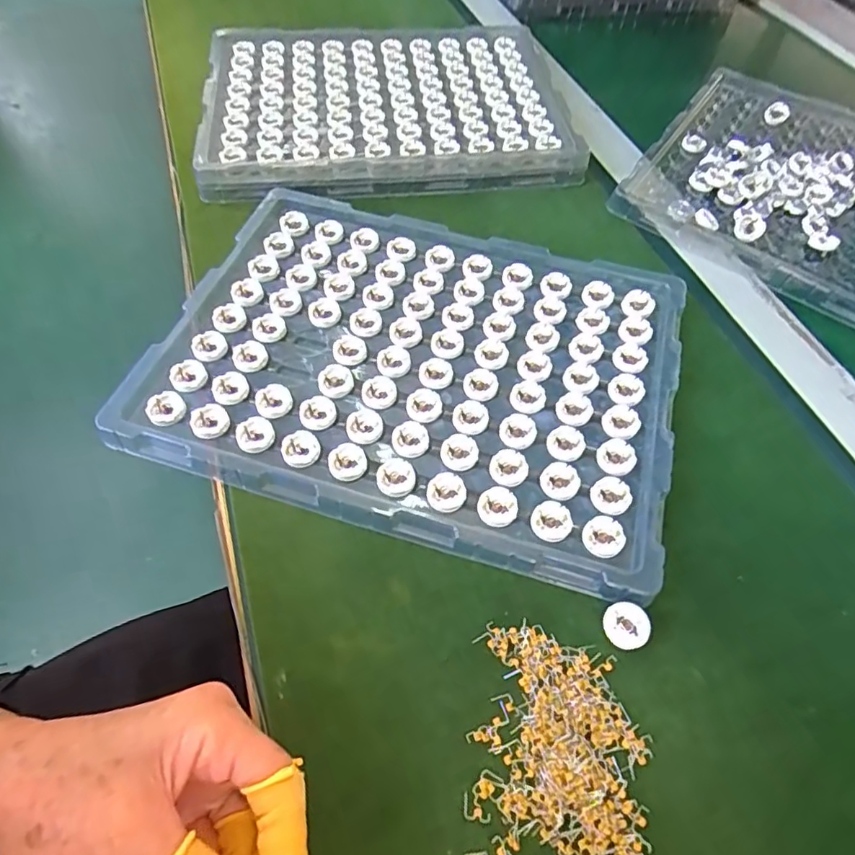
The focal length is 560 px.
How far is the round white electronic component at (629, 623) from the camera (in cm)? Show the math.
Opposite edges: (602, 626), (651, 626)
Physical size ≈ 2.6 cm
Apparent size = 651 − 602 = 49 px
Distance from the camera = focal length × physical size ÷ apparent size = 560 × 2.6 ÷ 49 = 29.7 cm
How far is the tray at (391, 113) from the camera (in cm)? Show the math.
Opposite edges: (193, 151), (587, 148)
Physical size ≈ 38.9 cm
Apparent size = √((587 − 193)² + (151 − 148)²) = 394 px
Distance from the camera = focal length × physical size ÷ apparent size = 560 × 38.9 ÷ 394 = 55.3 cm
